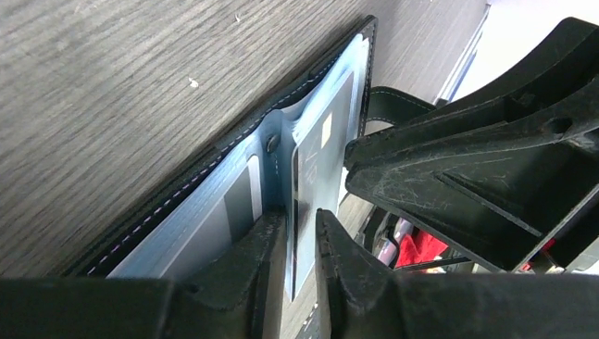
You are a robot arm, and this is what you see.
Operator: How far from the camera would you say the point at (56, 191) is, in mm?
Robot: 70 millimeters
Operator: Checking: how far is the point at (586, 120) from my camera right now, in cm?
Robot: 13.4 centimeters
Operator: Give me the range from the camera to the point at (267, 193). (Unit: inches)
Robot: 5.2 inches
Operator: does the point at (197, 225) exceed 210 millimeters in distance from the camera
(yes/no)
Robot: no
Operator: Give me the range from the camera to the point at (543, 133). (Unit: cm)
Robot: 14.0 centimeters
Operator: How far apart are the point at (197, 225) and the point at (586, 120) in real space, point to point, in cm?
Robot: 13.1 centimeters
